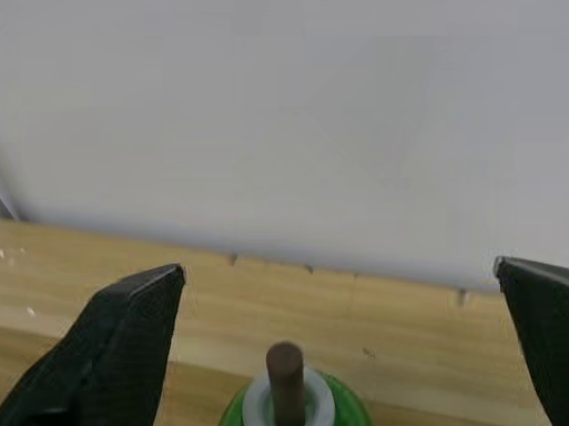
Is the surface at (368,326) nearer to the camera than the surface at (79,337), or the other way round?
surface at (79,337)
What's the range from the camera to the surface at (121,344) (centimeters)? No need to be exact.
7
Range to the surface at (519,272) (centimeters)? No need to be exact.
8
Measure how much further back the surface at (50,281) is relative to the surface at (156,386). Give it in centimeters. No need to be exact.
14
The surface at (368,326) is how far from the surface at (153,407) (centimeters)? No need to be exact.
13
quick q: the surface at (153,407) under 10 centimeters from the cam? Reply YES or NO.
YES.
